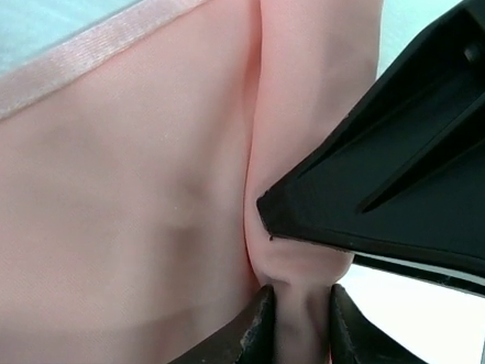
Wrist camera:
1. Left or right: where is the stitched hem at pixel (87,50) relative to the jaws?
It's left for the stitched hem at pixel (87,50).
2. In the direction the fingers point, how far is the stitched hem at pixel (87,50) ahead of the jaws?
Roughly 2.3 centimeters.
